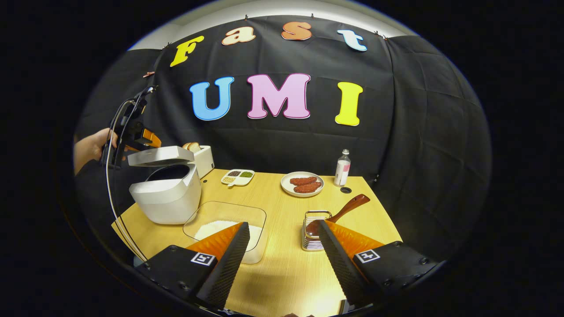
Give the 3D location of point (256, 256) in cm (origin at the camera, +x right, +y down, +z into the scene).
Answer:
(-5.8, 23.0, 23.8)

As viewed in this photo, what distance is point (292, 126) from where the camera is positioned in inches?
30.20

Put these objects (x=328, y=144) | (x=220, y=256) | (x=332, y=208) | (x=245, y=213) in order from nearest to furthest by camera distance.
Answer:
(x=220, y=256)
(x=245, y=213)
(x=332, y=208)
(x=328, y=144)

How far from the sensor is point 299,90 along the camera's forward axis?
682 mm

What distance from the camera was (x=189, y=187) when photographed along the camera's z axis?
1.268 feet

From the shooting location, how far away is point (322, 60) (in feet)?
1.946

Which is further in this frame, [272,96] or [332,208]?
[272,96]

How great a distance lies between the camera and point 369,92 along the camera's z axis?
2.144 ft

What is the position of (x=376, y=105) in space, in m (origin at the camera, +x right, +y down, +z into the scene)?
(0.592, -0.412, 0.685)

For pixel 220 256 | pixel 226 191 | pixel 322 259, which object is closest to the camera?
pixel 220 256

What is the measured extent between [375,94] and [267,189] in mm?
910

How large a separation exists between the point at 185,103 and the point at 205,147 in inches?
14.97

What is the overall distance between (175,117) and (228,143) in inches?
17.59

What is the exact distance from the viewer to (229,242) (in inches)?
3.68

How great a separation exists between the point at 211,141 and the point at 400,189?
1.279m

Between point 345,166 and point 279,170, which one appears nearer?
point 345,166

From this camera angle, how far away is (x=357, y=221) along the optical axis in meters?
0.393

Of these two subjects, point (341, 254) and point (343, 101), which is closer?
point (341, 254)

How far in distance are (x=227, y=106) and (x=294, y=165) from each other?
0.577m

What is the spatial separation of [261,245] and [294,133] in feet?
2.172

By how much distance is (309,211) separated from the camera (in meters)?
0.354

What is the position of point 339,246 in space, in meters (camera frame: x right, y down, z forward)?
(0.043, 0.073, 0.083)

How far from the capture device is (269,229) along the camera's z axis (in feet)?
1.280
